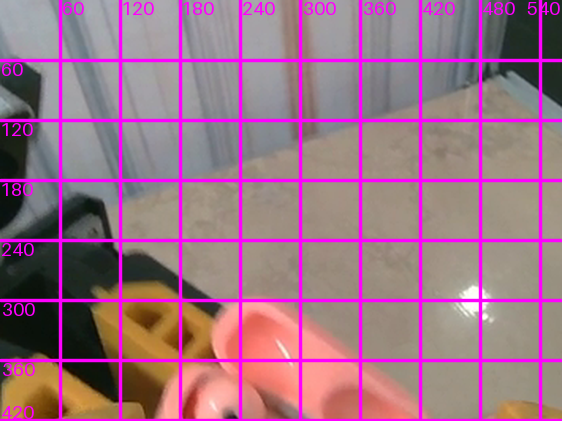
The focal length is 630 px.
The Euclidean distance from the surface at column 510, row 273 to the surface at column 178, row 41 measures 0.401m.
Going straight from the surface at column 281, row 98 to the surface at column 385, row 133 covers 0.133m.
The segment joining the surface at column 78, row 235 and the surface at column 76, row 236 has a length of 0.001m.
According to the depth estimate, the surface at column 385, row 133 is 0.709m from the camera.
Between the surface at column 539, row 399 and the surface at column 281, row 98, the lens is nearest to the surface at column 539, row 399.
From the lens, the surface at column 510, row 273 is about 0.547m away.
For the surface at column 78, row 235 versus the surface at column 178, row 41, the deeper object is the surface at column 178, row 41.
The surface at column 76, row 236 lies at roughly 0.201m from the camera.
